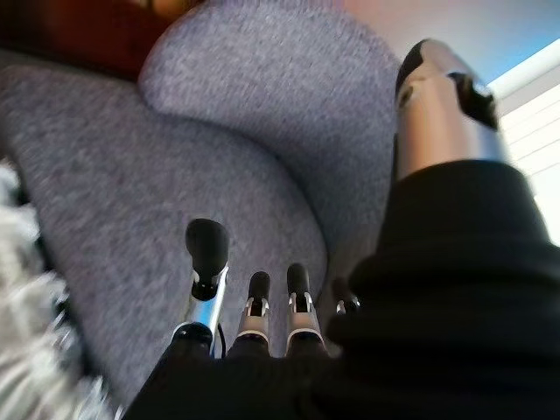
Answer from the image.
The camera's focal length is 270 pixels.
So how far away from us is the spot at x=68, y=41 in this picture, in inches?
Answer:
About 34.0 inches.
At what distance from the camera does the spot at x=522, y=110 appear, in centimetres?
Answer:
About 108.6 centimetres.
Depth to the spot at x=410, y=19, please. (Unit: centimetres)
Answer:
About 74.8 centimetres.
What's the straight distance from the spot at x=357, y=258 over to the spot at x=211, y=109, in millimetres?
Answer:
About 474 millimetres.
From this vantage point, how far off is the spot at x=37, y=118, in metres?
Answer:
About 0.350 metres.
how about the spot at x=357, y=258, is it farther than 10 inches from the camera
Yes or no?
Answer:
Yes.
